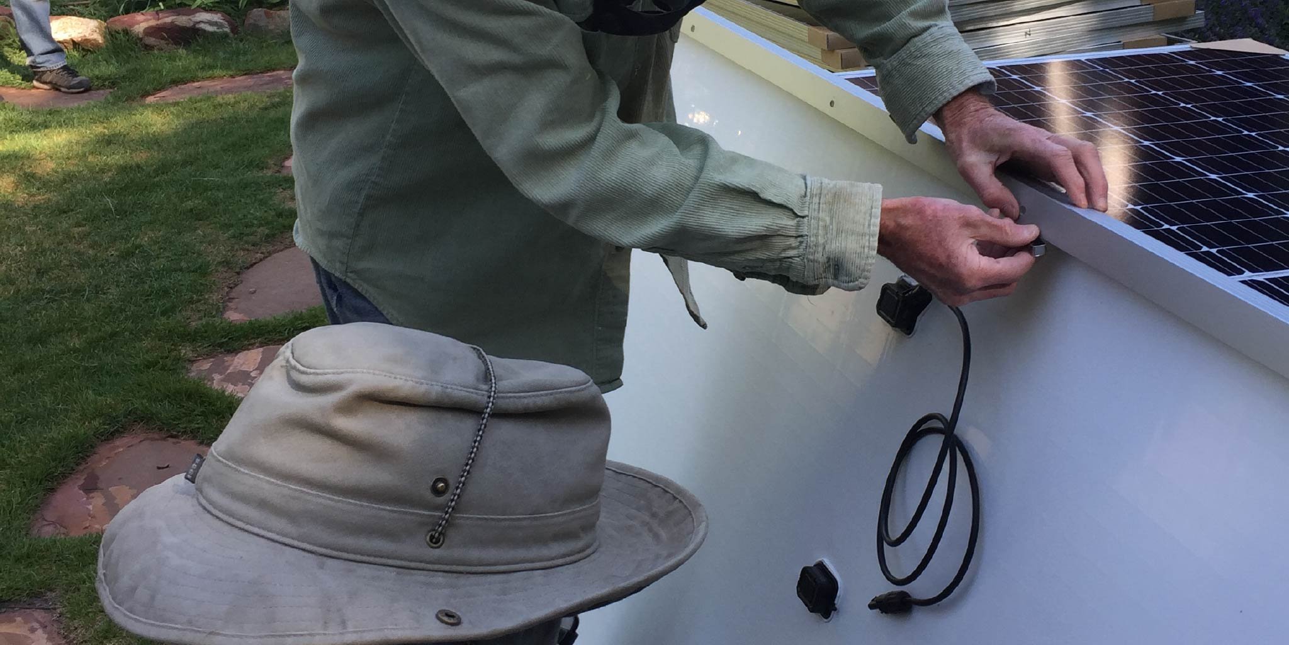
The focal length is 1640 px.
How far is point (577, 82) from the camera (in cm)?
104.8
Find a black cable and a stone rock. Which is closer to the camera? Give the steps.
Black cable: at (884, 514), depth: about 121.2 cm
Stone rock: at (112, 482), depth: about 195.8 cm
Comparison: 121.2 < 195.8
Closer to the camera: black cable
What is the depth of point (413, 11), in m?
1.025
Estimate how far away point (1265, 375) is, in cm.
96.4
